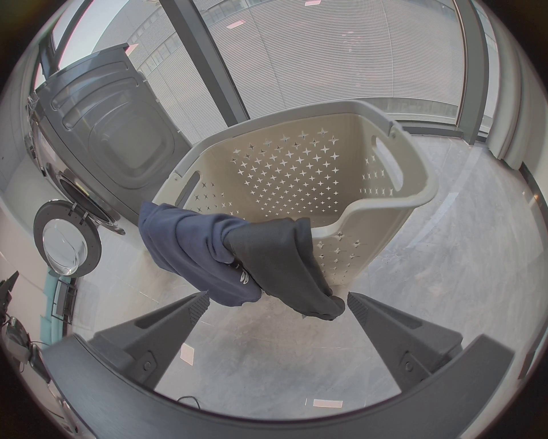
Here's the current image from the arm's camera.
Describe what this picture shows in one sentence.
A fisheye view from a gripper shows a beige laundry basket with navy and black garments draped over its edge, near a grey front-loading machine with its round door open and large windows behind.
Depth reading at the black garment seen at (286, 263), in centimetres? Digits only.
13.7
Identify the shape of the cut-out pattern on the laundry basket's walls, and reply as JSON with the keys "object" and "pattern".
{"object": "laundry basket", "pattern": "four-pointed star cut-outs"}
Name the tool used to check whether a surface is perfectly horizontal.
A spirit level
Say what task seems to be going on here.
Handling laundry
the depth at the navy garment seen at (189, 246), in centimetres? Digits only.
15.5
